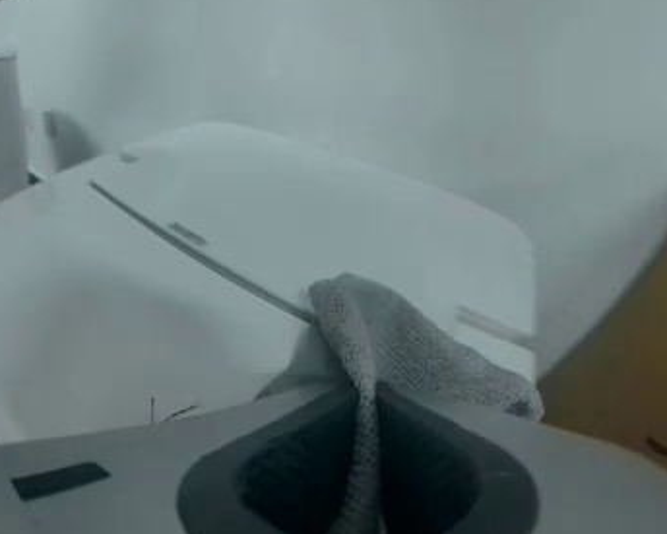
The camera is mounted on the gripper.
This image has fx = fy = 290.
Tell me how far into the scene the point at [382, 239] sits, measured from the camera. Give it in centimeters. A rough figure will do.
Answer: About 21 centimetres from the camera.
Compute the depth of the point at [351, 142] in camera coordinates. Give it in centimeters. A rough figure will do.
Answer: The point at [351, 142] sits about 40 centimetres away.
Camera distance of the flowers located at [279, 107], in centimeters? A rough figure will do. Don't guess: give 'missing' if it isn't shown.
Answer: missing
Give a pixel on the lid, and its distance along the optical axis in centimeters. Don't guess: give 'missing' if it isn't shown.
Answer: [130, 303], 14 centimetres
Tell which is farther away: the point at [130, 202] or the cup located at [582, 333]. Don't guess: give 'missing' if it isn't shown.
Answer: missing
